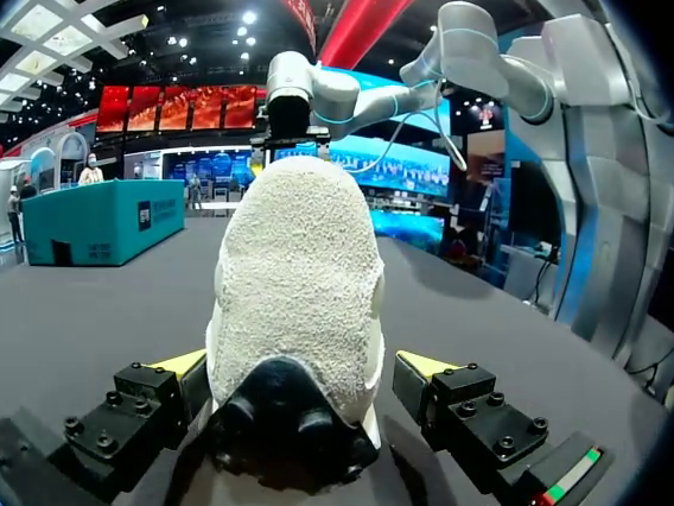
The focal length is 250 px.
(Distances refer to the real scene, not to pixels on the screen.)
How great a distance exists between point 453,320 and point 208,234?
0.560 m

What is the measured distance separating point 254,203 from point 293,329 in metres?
0.038

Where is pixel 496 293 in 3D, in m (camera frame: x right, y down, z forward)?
(0.250, 0.060, 0.331)

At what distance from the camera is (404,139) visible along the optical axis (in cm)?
272.9

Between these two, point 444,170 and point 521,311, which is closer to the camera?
point 521,311

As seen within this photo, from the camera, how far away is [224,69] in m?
3.837

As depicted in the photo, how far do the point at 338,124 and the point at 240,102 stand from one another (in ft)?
16.284

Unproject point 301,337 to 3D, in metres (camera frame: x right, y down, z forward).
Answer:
(-0.009, 0.023, 0.064)

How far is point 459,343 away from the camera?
0.201m

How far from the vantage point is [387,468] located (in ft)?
0.281

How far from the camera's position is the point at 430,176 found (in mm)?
2798

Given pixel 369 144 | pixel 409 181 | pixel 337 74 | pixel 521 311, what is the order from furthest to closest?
pixel 409 181, pixel 369 144, pixel 337 74, pixel 521 311

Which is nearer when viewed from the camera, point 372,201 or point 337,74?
point 337,74

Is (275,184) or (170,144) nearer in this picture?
(275,184)

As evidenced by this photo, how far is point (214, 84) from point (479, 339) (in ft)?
18.978

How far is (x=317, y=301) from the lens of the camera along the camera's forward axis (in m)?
0.067

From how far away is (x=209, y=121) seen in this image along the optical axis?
4075 millimetres

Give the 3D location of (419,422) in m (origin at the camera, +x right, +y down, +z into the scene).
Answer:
(0.034, 0.065, 0.078)

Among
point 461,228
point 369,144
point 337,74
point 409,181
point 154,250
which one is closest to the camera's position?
point 154,250

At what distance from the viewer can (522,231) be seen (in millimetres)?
1029

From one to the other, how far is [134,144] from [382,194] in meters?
5.033

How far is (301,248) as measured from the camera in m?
0.070

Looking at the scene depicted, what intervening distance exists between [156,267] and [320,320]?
36.5 centimetres
